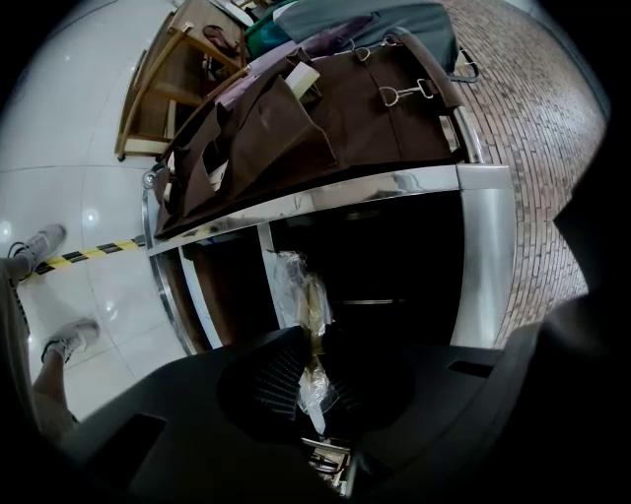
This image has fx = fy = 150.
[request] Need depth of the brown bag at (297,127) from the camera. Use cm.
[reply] around 12.9 centimeters
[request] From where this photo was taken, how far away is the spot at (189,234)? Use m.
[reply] around 0.235 meters
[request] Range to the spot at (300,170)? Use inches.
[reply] around 7.1 inches
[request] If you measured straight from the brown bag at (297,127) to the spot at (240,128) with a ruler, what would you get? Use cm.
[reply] around 13.4 centimeters
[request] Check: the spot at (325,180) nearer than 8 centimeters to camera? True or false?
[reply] false
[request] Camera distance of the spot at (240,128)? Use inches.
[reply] around 7.3 inches
